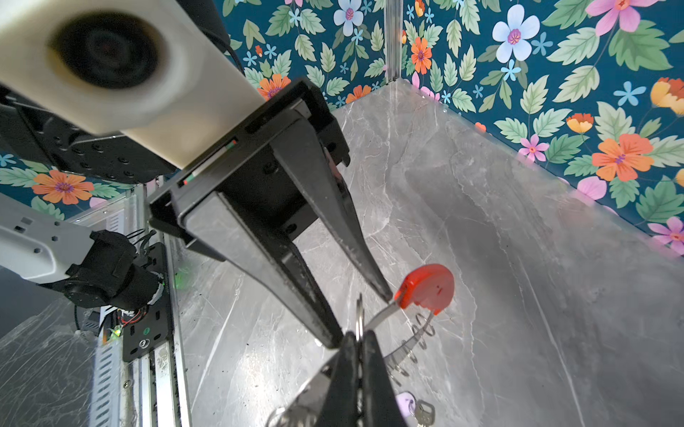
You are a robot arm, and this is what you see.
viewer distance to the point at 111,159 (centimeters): 15.6
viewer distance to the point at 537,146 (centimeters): 50.7
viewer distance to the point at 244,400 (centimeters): 33.3
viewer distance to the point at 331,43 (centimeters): 65.4
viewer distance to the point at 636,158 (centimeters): 38.0
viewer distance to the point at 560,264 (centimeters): 38.3
